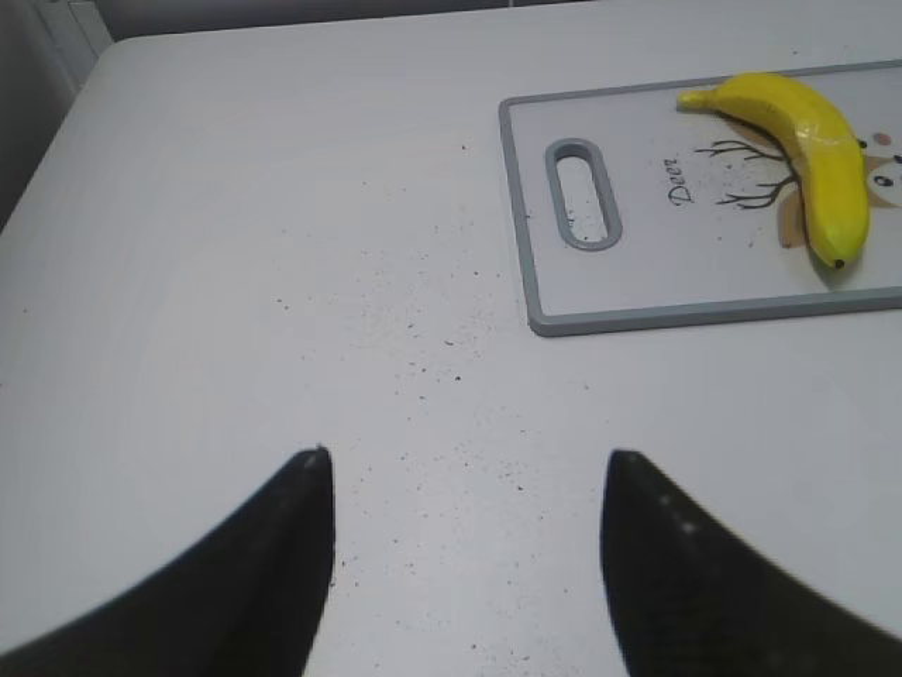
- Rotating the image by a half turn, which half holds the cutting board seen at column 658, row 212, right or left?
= left
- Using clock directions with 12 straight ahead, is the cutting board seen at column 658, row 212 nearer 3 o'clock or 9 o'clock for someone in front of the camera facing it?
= 9 o'clock
